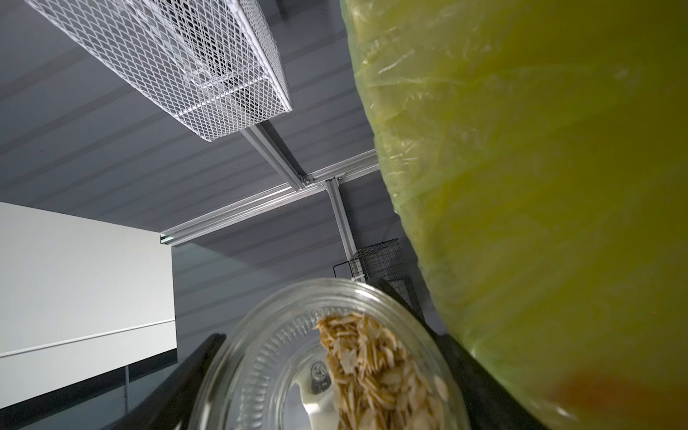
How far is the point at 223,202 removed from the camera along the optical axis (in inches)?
27.26

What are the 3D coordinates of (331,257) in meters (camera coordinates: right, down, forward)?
(-0.004, 0.117, 0.654)

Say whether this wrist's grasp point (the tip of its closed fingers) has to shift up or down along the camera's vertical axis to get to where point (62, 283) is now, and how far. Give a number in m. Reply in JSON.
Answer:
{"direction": "down", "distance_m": 0.286}

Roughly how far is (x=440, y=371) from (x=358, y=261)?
1.842 feet

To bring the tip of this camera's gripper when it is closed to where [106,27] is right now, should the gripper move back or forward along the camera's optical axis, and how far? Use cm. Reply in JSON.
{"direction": "forward", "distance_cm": 9.8}

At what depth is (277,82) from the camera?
231 millimetres

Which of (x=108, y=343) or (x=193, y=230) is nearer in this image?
(x=193, y=230)

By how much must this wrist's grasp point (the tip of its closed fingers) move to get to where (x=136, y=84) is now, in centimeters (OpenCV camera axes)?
(-15.7, -14.4, 9.6)

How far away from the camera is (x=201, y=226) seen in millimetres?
737

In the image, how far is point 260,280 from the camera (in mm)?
679

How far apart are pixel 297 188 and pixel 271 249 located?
7.18 inches

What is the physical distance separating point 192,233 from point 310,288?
784 mm

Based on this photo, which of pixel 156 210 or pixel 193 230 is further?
pixel 193 230

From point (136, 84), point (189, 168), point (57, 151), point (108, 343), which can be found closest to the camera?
point (136, 84)

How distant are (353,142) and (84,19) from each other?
49.6 centimetres

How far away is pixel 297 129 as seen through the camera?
1.649 feet

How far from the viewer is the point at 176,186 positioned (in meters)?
0.558

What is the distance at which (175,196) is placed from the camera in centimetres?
59.3

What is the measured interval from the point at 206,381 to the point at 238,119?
0.780ft

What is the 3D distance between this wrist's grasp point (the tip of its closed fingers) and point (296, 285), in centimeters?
3.1

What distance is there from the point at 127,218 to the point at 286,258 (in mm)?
416

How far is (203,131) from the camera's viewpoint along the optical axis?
0.257m

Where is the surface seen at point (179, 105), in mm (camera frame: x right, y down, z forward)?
(-140, -90, 220)

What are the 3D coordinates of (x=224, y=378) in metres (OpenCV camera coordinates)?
(-0.036, 0.051, 0.079)

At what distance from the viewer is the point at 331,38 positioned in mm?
349

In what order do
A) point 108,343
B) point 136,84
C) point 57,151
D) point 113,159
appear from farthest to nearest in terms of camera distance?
point 108,343
point 113,159
point 57,151
point 136,84

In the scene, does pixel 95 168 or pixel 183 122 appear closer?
pixel 183 122
